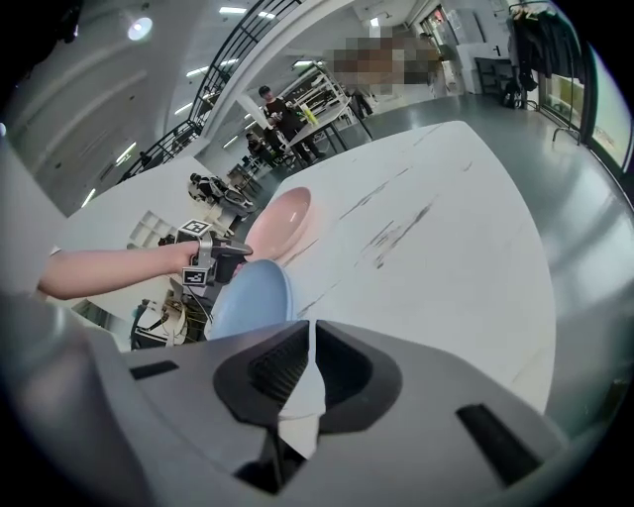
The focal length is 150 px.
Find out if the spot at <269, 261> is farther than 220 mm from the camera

Yes

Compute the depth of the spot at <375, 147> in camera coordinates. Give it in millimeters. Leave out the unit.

362

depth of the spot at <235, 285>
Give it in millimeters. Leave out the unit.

338

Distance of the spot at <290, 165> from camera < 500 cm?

Yes

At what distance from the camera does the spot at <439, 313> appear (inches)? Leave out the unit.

4.9

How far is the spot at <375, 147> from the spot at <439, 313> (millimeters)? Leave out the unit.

435

